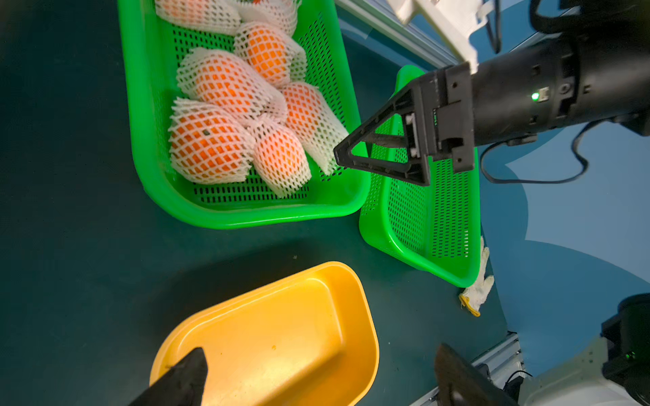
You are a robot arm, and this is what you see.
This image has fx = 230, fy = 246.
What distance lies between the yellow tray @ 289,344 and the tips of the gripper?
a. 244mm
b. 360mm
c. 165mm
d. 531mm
a.

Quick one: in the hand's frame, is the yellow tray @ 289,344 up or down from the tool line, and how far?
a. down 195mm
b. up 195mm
a.

